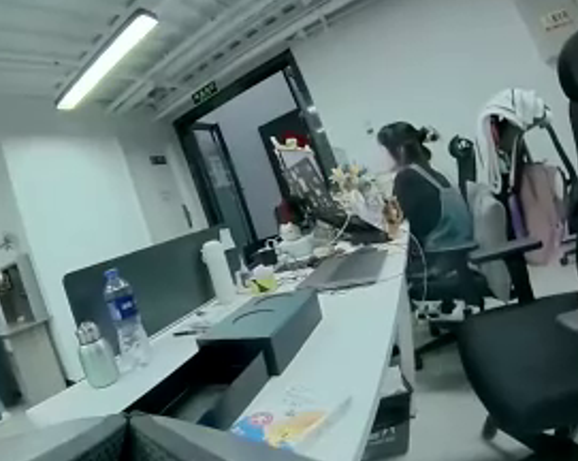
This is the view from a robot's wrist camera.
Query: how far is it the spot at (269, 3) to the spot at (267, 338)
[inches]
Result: 135.2 in
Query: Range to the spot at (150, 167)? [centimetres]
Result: 363.7 cm
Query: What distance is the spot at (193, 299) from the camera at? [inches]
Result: 38.3 in
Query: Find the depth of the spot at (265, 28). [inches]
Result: 134.0 in
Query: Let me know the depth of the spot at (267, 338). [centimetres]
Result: 49.3 cm
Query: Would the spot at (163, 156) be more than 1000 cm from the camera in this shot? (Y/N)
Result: N
